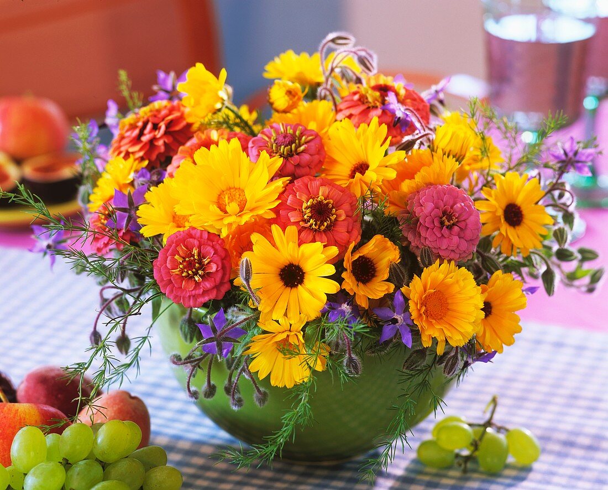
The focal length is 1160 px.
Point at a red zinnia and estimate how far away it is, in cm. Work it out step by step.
Pixel: (374, 104)
Edge pixels: (339, 104), (430, 111)
Span in the image = √((430 − 339)² + (111 − 104)²) = 91 px
Actual span ≈ 6.6 cm
Depth = focal length × actual span ÷ span in the image = 1160 × 6.6 ÷ 91 = 84.1 cm
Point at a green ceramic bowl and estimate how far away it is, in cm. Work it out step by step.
Pixel: (329, 403)
Edge pixels: (176, 376), (424, 417)
Span in the image = √((424 − 176)² + (417 − 376)²) = 251 px
Actual span ≈ 18.5 cm
Depth = focal length × actual span ÷ span in the image = 1160 × 18.5 ÷ 251 = 85.5 cm
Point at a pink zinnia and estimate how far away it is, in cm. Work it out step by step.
Pixel: (320, 213)
Edge pixels: (283, 192), (360, 235)
Span in the image = √((360 − 283)² + (235 − 192)²) = 88 px
Actual span ≈ 5.8 cm
Depth = focal length × actual span ÷ span in the image = 1160 × 5.8 ÷ 88 = 76.5 cm
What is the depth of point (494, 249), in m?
0.855
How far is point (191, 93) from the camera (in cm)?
84.7
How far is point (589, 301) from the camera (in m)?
1.190
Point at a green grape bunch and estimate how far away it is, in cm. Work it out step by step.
Pixel: (477, 443)
Edge pixels: (420, 443), (538, 443)
Span in the image = 538 − 420 = 118 px
Actual span ≈ 9.3 cm
Depth = focal length × actual span ÷ span in the image = 1160 × 9.3 ÷ 118 = 91.4 cm
